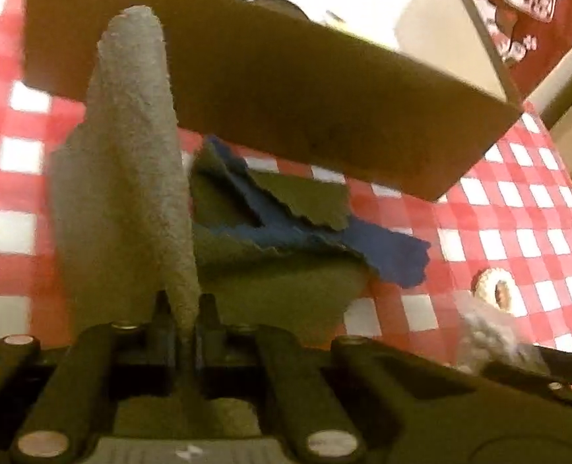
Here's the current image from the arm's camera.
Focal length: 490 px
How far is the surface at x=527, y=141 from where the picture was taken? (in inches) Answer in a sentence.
The camera sees the surface at x=527, y=141 at a depth of 21.2 in.

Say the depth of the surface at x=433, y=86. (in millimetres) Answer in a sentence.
From where the picture was taken, the surface at x=433, y=86 is about 304 mm away.

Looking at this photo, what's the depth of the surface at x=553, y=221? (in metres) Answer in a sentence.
The z-distance from the camera to the surface at x=553, y=221 is 0.479 m.

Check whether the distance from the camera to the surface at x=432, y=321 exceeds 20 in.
no

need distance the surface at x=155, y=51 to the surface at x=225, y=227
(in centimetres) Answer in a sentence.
distance from the surface at x=155, y=51 to the surface at x=225, y=227 is roughly 19.4 cm

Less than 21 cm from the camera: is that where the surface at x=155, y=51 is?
yes

